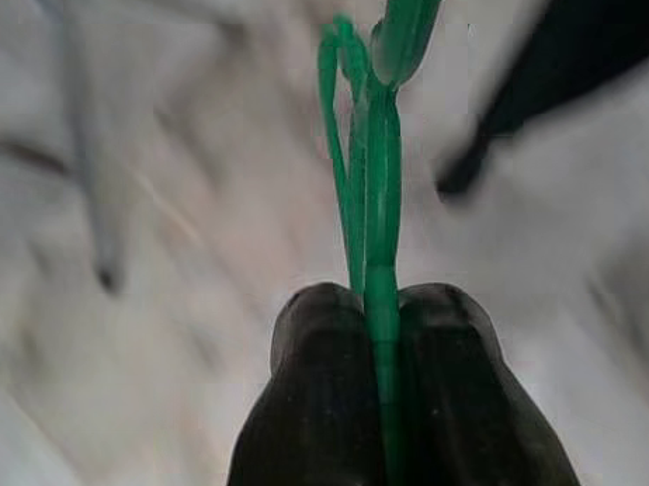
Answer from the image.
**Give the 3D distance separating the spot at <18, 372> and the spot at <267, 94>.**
approx. 51.3 cm

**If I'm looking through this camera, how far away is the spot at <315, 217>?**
approx. 77.1 cm

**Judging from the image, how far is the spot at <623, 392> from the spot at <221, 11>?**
approx. 78.2 cm

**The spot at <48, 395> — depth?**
approx. 73.2 cm

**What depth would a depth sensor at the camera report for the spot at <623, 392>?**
approx. 63.2 cm

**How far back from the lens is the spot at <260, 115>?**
approx. 83.7 cm

